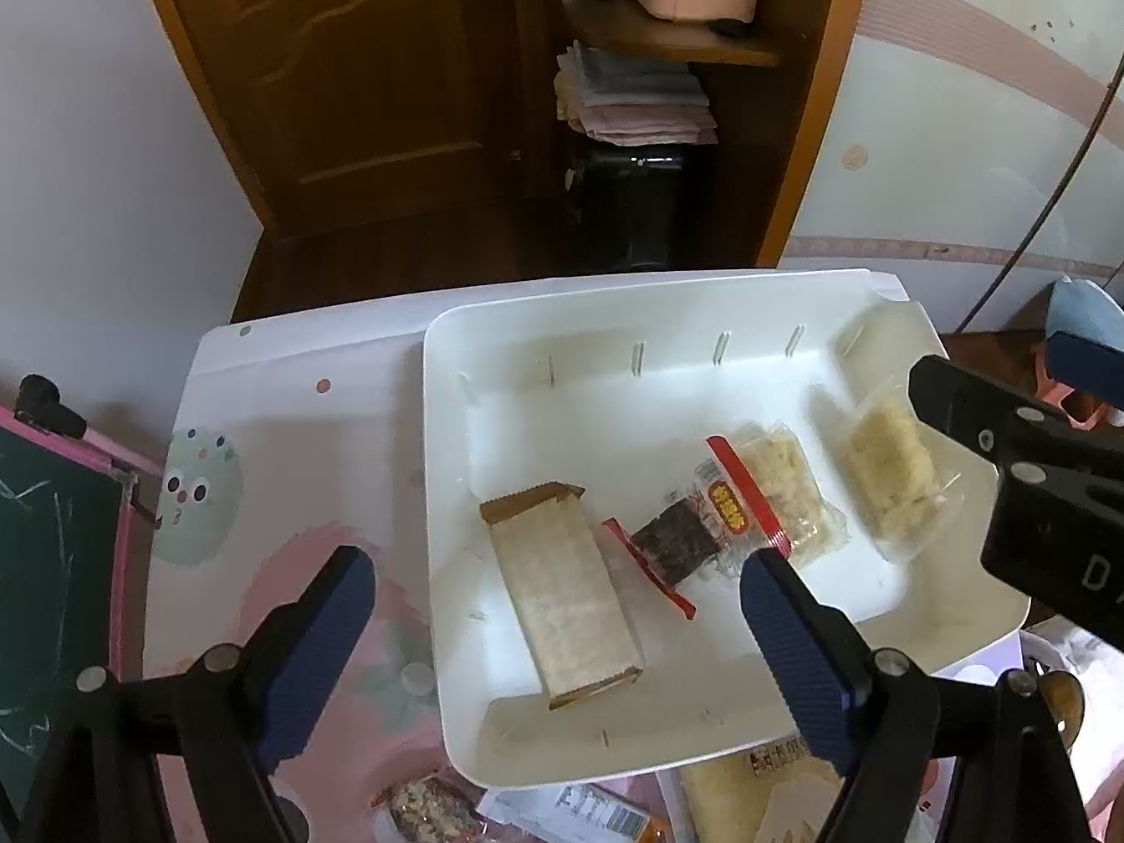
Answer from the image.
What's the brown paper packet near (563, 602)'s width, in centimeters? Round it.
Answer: It's about 6 centimeters across.
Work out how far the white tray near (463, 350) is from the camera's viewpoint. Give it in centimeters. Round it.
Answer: Depth: 30 centimeters.
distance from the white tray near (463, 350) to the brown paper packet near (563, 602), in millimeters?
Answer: The distance is about 156 millimeters.
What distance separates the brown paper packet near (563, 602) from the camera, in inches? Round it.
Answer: About 11 inches from the camera.
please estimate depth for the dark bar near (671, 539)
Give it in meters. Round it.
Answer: It's 0.28 meters away.
